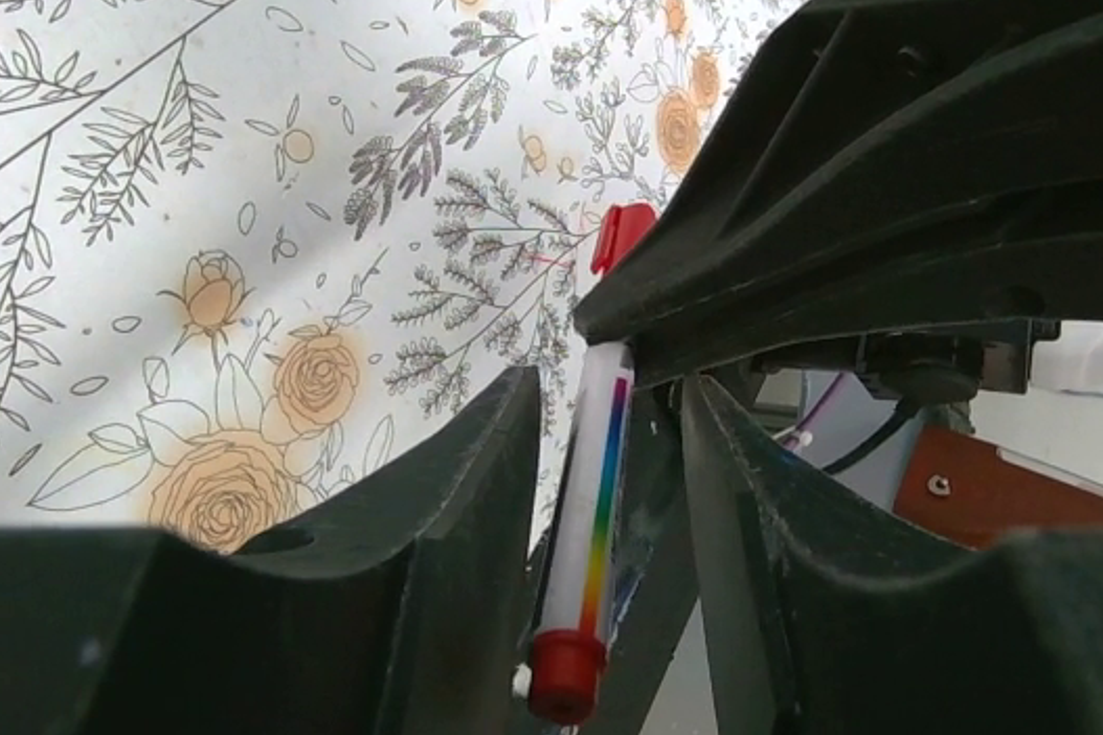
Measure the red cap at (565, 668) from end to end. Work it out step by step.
Real span ≈ 1.1 cm
Endpoints: (552, 720), (575, 631)
Span in the image = √((575 - 552)² + (720 - 631)²) = 92 px
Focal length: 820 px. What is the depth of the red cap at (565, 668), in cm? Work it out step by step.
Depth = focal length × real span / span in the image = 820 × 1.1 / 92 = 9.8 cm
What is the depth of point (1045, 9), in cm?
10.7
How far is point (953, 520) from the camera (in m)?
0.653
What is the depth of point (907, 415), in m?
0.394
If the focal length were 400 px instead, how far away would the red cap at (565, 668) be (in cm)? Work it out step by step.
Depth = focal length × real span / span in the image = 400 × 1.1 / 92 = 4.8 cm
